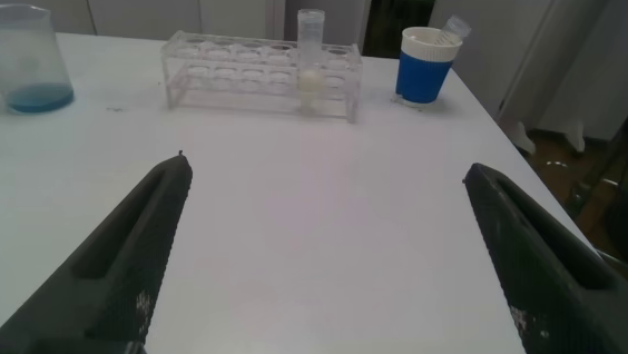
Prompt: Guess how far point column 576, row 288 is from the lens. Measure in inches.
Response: approx. 2.9 inches

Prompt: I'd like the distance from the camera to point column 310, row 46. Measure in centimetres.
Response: approx. 42.4 centimetres

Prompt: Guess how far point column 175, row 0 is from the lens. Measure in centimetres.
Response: approx. 126.2 centimetres

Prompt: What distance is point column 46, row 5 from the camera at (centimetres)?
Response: approx. 119.9 centimetres

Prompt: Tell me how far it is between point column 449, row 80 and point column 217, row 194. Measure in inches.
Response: approx. 17.4 inches

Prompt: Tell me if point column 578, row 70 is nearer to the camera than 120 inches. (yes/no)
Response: yes

